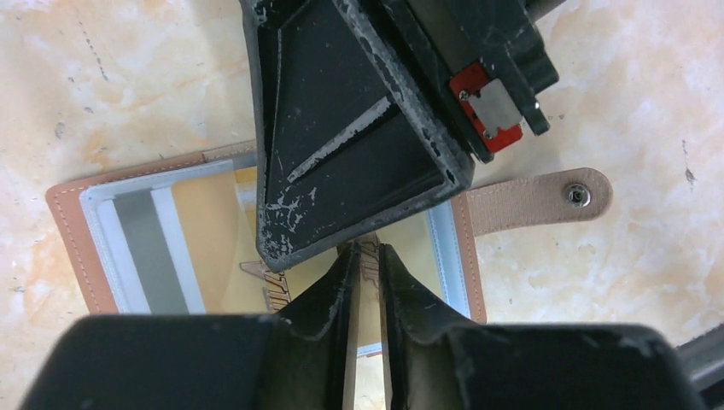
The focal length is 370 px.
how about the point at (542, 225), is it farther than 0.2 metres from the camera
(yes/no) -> No.
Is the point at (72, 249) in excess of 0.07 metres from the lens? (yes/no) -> Yes.
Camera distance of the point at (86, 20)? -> 0.134 metres.
